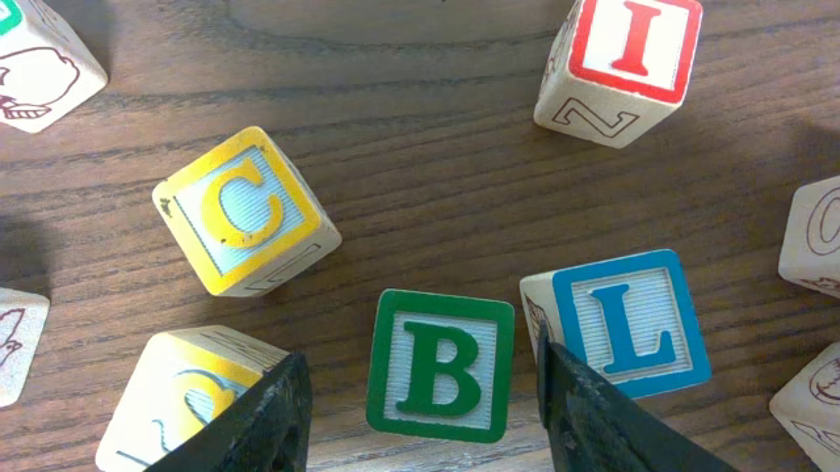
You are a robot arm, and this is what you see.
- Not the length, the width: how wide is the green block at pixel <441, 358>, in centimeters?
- about 3.0 cm
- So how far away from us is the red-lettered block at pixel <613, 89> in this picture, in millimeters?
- about 103 mm
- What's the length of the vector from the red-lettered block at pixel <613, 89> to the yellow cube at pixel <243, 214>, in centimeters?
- about 9.3 cm
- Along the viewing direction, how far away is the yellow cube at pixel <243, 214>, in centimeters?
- about 9.7 cm
